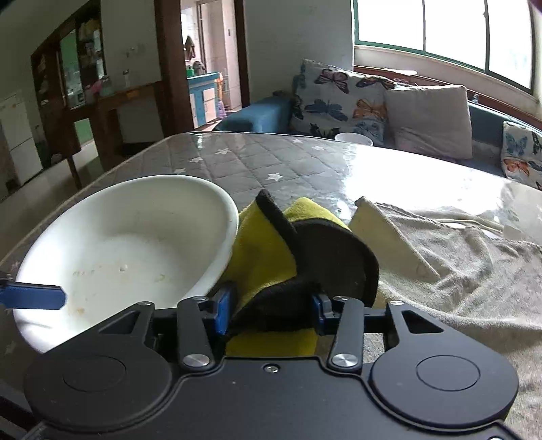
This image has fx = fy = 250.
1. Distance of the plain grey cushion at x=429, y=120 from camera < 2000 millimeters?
Yep
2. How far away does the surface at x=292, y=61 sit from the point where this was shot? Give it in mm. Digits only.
1488
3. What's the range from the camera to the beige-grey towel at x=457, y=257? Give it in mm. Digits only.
198
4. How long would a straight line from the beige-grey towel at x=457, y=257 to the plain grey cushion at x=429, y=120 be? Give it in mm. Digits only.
1411
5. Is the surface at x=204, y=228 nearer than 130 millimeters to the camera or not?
Nope
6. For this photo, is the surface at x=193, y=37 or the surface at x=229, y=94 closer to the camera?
surface at x=193, y=37
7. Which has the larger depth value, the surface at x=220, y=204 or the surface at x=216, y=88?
surface at x=216, y=88
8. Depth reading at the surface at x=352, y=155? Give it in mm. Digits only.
394
